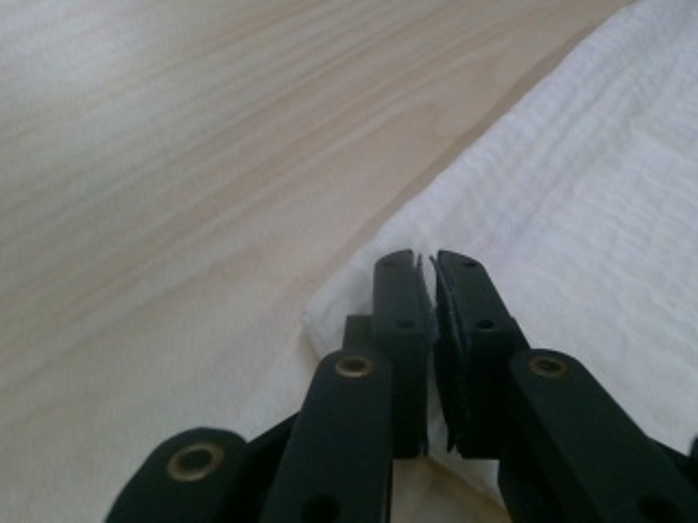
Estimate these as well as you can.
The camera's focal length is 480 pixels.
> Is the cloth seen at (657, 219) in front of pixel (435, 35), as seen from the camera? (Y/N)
Y
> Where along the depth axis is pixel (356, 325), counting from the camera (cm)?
Somewhere near 9 centimetres.
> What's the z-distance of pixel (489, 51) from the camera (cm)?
About 17 centimetres.
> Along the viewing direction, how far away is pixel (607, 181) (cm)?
Approximately 14 centimetres.
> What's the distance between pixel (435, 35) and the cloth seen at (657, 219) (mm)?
It comes to 99 millimetres.
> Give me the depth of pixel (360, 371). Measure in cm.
Approximately 7 centimetres.
